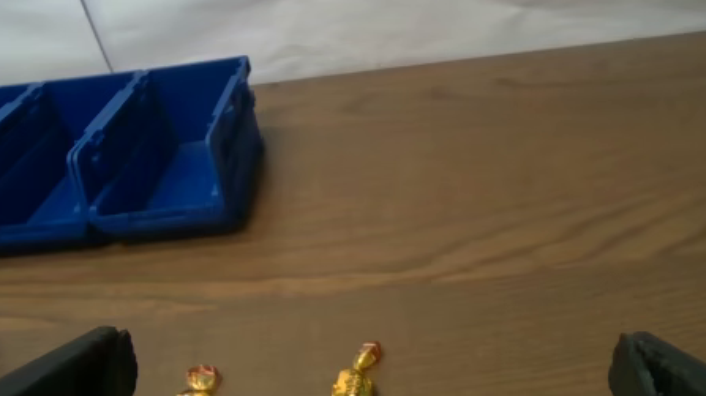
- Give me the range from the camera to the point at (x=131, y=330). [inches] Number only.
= 13.0
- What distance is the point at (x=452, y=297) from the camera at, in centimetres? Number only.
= 31.4
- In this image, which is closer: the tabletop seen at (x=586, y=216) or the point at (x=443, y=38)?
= tabletop seen at (x=586, y=216)
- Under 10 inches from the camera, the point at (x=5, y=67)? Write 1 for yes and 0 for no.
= 0
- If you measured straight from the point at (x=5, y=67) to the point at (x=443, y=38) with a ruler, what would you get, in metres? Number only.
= 0.490
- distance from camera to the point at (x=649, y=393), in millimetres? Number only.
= 84
